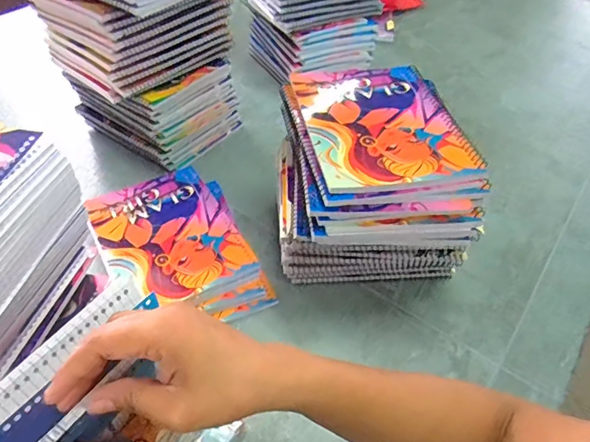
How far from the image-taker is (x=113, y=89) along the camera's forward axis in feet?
1.866

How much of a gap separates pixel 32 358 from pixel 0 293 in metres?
0.060

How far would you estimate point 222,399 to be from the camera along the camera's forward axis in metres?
0.242

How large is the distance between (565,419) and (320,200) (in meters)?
0.242

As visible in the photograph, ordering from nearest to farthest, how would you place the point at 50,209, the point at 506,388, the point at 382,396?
the point at 382,396 → the point at 50,209 → the point at 506,388

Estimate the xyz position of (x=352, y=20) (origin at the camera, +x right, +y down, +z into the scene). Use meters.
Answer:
(0.099, -0.348, 0.787)

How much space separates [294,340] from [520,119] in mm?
629

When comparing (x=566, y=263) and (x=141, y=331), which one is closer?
(x=141, y=331)

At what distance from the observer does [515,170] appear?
758 millimetres

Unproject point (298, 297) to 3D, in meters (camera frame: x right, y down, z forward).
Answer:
(0.005, 0.088, 0.520)

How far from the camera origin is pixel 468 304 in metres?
0.540

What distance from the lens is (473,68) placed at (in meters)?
0.964

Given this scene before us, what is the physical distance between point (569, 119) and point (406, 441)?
0.829 meters

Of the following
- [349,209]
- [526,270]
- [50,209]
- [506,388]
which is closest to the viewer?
[50,209]

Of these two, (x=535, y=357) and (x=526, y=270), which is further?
(x=526, y=270)

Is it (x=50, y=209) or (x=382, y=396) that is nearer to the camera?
(x=382, y=396)

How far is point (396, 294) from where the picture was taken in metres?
0.534

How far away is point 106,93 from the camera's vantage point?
58.3 centimetres

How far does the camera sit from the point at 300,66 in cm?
77.4

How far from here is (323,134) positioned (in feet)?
1.426

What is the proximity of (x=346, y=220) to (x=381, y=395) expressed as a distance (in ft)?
0.501

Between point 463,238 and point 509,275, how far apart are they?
187 millimetres

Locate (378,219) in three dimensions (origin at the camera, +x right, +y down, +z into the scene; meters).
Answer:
(0.075, -0.001, 0.407)
